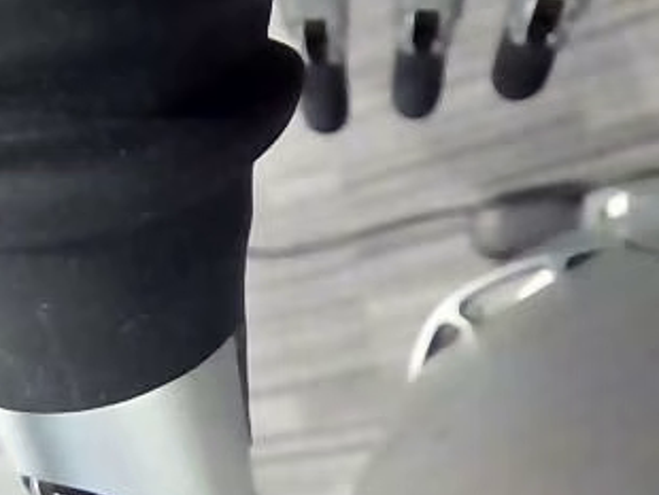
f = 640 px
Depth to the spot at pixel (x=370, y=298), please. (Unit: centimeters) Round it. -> 59 cm
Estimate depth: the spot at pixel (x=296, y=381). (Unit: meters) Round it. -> 0.62 m
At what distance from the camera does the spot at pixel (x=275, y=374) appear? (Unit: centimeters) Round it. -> 63 cm
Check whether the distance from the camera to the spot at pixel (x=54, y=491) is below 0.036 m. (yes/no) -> no
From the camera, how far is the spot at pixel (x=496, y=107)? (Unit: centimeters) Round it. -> 55 cm
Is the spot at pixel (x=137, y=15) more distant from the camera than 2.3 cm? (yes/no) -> yes
